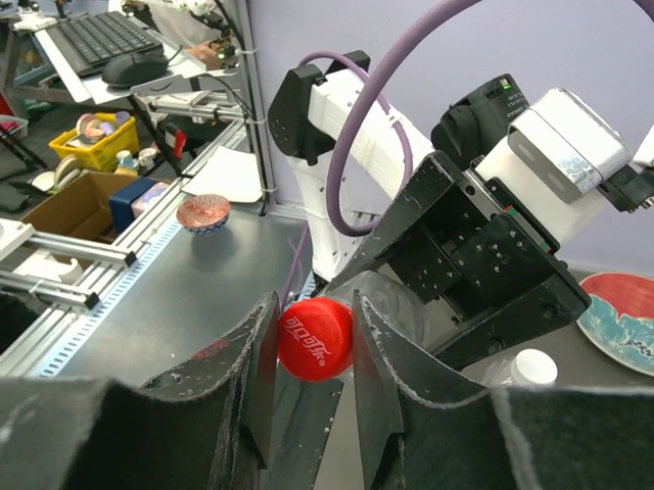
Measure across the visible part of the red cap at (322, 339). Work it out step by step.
True size ~ 1.8 cm
Opposite edges: (278, 339), (352, 339)
Size in pixels = 352 - 278 = 74 px
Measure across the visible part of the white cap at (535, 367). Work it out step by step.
True size ~ 4.3 cm
Opposite edges: (511, 367), (557, 367)
Size in pixels = 557 - 511 = 46 px
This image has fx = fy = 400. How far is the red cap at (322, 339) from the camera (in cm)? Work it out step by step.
Depth = focal length * true size / size in pixels = 400 * 1.8 / 74 = 9.7 cm
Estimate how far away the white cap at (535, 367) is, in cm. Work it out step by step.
Depth = focal length * true size / size in pixels = 400 * 4.3 / 46 = 37.4 cm
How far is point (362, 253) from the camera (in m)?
0.23
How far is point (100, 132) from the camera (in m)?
2.48
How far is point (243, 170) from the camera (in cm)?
105.3
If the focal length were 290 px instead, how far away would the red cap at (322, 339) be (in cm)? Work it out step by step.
Depth = focal length * true size / size in pixels = 290 * 1.8 / 74 = 7.1 cm
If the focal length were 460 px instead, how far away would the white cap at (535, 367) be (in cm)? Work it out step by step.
Depth = focal length * true size / size in pixels = 460 * 4.3 / 46 = 43.0 cm
